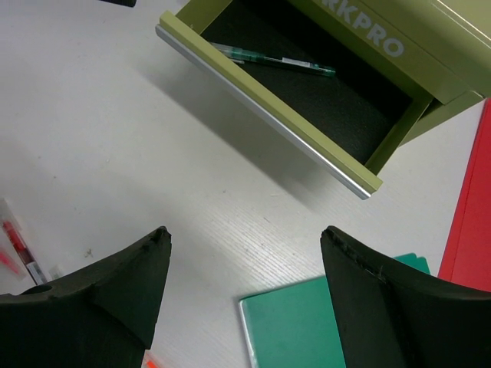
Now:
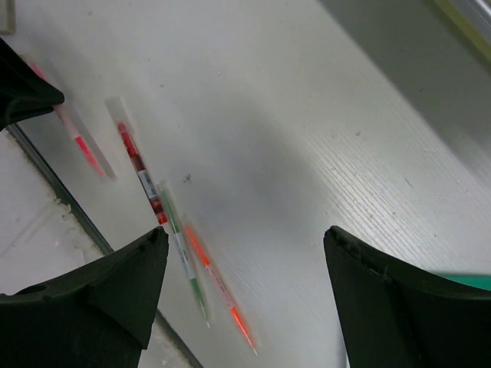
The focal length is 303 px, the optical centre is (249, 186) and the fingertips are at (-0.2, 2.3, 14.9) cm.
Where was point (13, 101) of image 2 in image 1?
out of view
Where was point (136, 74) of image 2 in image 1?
[23, 174]
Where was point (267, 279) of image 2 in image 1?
[175, 326]
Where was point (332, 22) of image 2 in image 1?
[190, 116]
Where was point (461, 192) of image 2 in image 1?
[302, 219]
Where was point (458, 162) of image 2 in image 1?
[294, 199]
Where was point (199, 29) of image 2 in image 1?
[85, 129]
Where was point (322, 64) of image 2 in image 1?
[189, 146]
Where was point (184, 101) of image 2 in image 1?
[75, 189]
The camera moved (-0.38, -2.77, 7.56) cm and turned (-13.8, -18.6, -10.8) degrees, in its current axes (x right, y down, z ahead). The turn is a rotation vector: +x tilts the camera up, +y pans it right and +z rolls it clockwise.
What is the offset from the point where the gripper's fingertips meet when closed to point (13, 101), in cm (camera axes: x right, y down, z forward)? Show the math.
In image 1: out of view, so can't triangulate
Depth ≈ 21.6 cm
Right of the camera ≈ -17.1 cm
Down from the camera ≈ -6.1 cm
Offset = (right, down, depth) − fingertips = (-17.1, -6.1, 21.6) − (-0.2, 2.3, 14.9) = (-16.9, -8.4, 6.7) cm
Would the fingertips close on that exact spot? no
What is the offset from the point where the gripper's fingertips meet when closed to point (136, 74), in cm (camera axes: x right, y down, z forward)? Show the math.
In image 1: (23, 174)
Lens distortion: small, but there's too little parallax to triangulate reliably
Depth ≈ 30.9 cm
Right of the camera = (x − centre x) × depth ÷ focal length = (136 − 249) × 30.9 ÷ 303 = -11.5 cm
Down from the camera = (y − centre y) × depth ÷ focal length = (74 − 186) × 30.9 ÷ 303 = -11.4 cm
Offset = (right, down, depth) − fingertips = (-11.5, -11.4, 30.9) − (-0.2, 2.3, 14.9) = (-11.3, -13.7, 16.0) cm
Would the fingertips close on that exact spot? no
